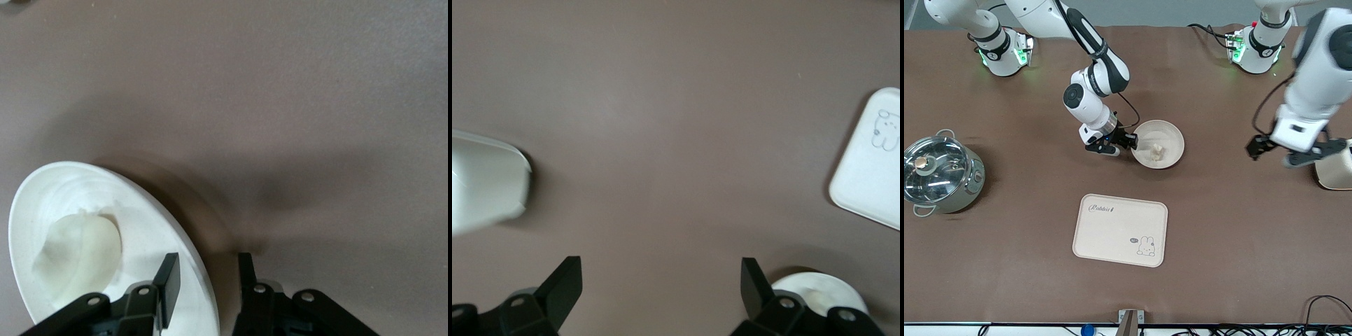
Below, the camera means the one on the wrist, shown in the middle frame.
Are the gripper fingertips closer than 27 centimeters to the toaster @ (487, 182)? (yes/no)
No.

